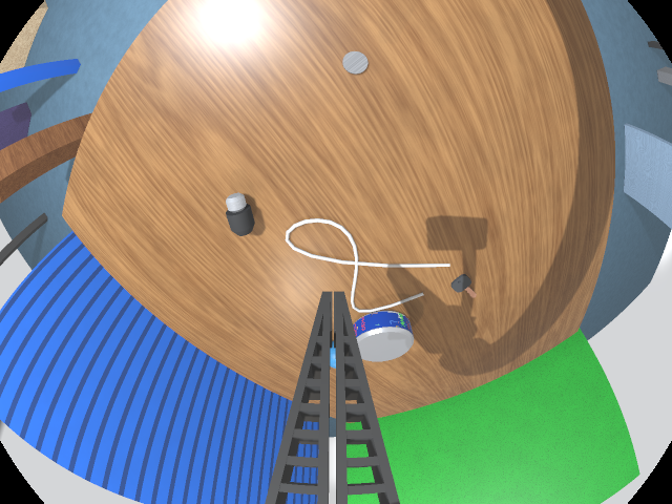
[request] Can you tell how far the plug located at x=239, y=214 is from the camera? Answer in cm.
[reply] 20 centimeters
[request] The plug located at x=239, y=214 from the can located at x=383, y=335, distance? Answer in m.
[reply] 0.21 meters
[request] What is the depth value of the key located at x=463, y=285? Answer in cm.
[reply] 27 centimeters
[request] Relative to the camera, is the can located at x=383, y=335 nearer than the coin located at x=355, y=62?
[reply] No
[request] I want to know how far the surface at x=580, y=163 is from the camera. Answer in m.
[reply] 0.17 meters
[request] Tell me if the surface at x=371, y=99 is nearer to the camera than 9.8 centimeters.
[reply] No
